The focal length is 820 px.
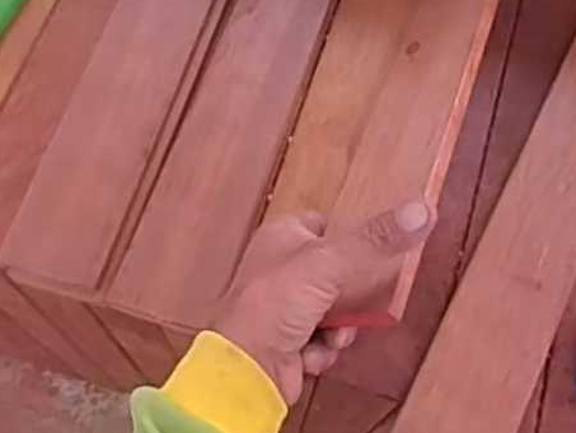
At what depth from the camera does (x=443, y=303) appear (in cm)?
53.3

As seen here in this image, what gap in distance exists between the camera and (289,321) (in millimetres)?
389

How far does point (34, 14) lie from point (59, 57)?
0.136 ft

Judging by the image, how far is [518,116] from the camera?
1.891ft

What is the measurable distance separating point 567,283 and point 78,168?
1.062 feet

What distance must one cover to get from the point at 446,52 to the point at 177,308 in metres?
0.23

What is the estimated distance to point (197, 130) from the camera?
0.55 m

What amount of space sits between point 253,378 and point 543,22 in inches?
14.97

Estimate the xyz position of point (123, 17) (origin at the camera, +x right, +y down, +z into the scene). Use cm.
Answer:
(-11.7, -14.2, 57.6)

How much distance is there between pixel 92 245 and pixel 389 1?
287mm

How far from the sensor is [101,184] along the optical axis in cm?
53.2

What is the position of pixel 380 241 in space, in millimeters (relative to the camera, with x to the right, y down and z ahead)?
(44, 11, 393)

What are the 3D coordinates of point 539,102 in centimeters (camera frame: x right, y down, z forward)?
(18.0, -8.2, 57.8)

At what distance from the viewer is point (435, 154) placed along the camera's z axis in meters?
0.46

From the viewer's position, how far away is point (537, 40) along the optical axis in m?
0.60

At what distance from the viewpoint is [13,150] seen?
1.856 ft

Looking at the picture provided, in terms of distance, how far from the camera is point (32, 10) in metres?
0.60
